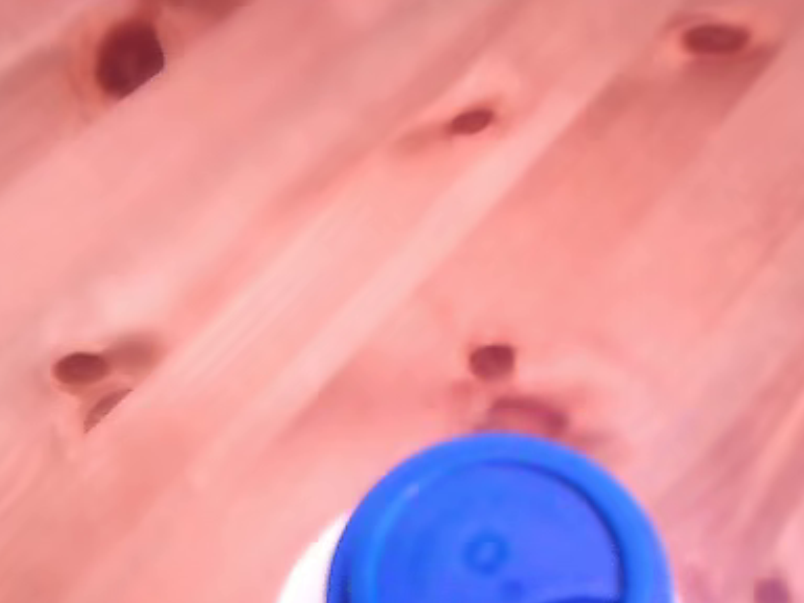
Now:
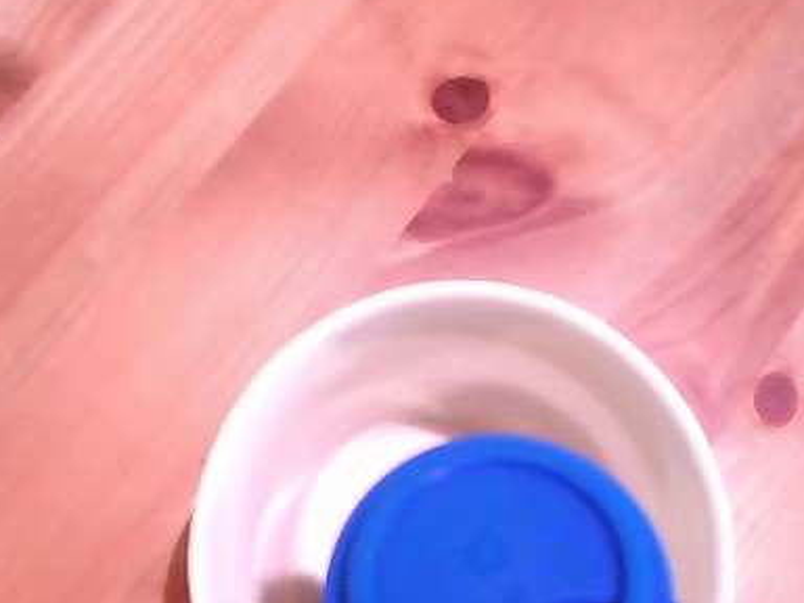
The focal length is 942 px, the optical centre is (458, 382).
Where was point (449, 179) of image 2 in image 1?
[482, 420]
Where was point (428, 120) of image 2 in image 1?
[466, 376]
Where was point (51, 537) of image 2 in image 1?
out of view
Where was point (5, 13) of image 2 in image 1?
[147, 310]
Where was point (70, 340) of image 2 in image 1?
[174, 552]
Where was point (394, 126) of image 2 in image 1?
[439, 382]
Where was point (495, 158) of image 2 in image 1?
[520, 404]
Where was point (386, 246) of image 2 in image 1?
hidden
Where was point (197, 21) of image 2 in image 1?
[290, 311]
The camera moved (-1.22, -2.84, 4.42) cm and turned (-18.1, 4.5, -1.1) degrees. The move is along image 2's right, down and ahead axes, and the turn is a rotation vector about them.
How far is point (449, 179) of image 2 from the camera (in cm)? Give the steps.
Match in image 1: (482, 420)
Lens distortion: small
With the camera's turn undone = (482, 420) rotated by (18.1, -4.5, 1.1) degrees = (409, 115)
Parallax in y = 115 - 179 = -64 px
Pixels from centre = 115 - 382 = -267 px
Depth = (focal length · move down - pixels from centre · move ahead) / parallax = (942 · (-2.84) - (-267) · 4.42) / (-64) = (-2675.28 - (-1180.14)) / (-64) = -1495.14 / (-64) = 23.4 cm
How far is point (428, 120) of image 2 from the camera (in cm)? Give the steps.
Match in image 1: (466, 376)
Lens distortion: small
With the camera's turn undone = (466, 376) rotated by (18.1, -4.5, 1.1) degrees = (393, 66)
Parallax in y = 66 - 120 = -54 px
Pixels from centre = 66 - 382 = -316 px
Depth = (focal length · move down - pixels from centre · move ahead) / parallax = (942 · (-2.84) - (-316) · 4.42) / (-54) = (-2675.28 - (-1396.72)) / (-54) = -1278.56 / (-54) = 23.7 cm
